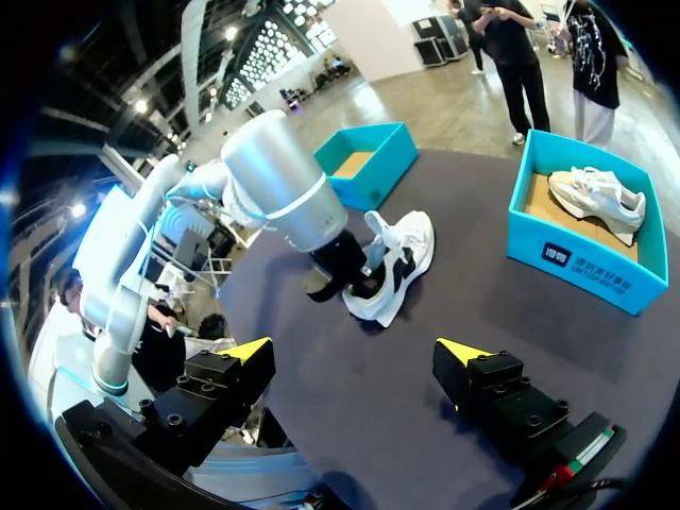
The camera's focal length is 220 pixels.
In camera coordinates, point (514, 328) has a depth of 32.3 cm.
Between point (546, 268) and point (317, 357), the one more in the foreground is point (546, 268).
The 3D distance between point (209, 370) and point (494, 276) comes to 47.5 cm.
